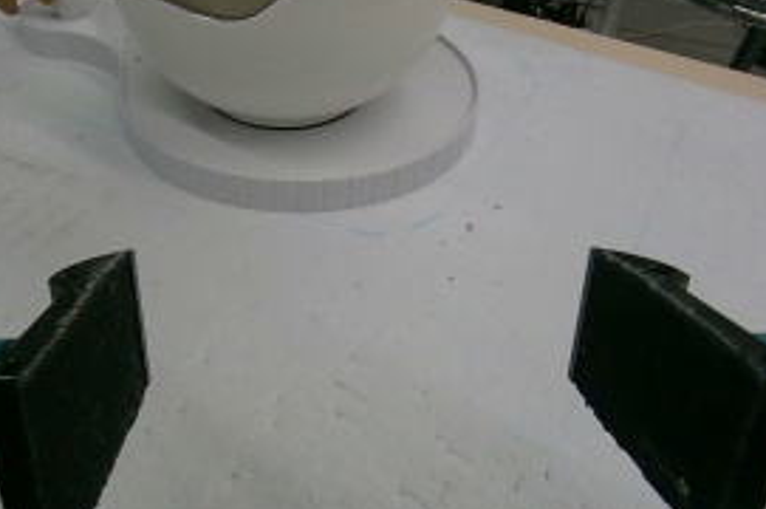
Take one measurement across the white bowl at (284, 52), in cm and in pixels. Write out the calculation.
Real size ≈ 10.5 cm
Opposite edges: (145, 55), (419, 55)
Size in the image = 419 - 145 = 274 px
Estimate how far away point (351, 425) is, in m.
0.180
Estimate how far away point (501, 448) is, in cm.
17.6
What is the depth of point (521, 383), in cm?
19.1
